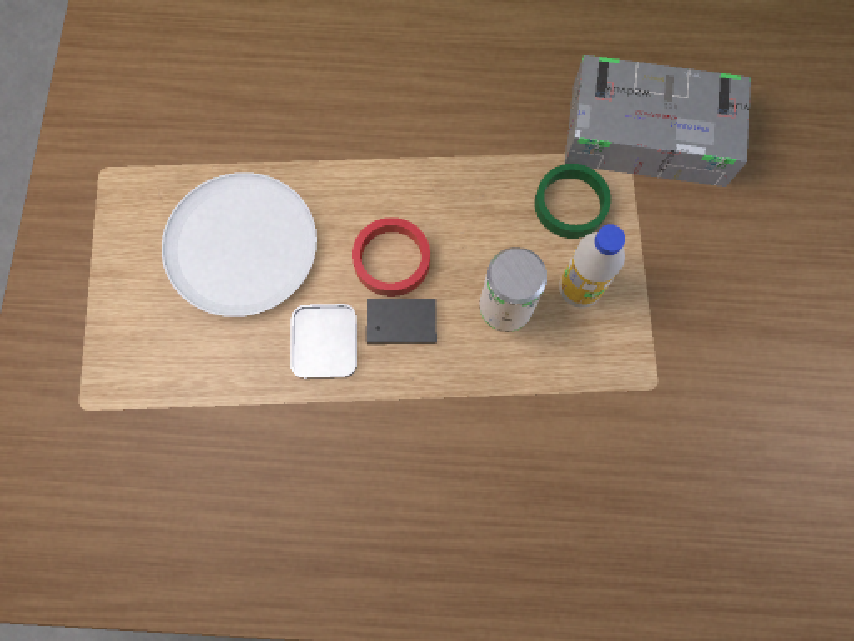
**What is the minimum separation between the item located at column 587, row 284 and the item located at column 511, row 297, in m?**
about 0.038 m

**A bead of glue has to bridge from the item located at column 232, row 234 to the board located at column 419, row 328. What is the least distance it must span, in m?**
about 0.079 m

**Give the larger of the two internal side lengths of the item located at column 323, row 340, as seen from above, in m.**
about 0.086 m

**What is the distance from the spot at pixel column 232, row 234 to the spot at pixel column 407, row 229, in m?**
about 0.223 m

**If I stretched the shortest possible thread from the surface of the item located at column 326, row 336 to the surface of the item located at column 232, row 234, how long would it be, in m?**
about 0.017 m

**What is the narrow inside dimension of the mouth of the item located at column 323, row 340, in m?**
about 0.074 m

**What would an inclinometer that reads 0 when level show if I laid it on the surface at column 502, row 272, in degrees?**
about 0°

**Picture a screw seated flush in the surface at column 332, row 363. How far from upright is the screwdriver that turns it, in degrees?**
about 0°

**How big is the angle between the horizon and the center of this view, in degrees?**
about 74°

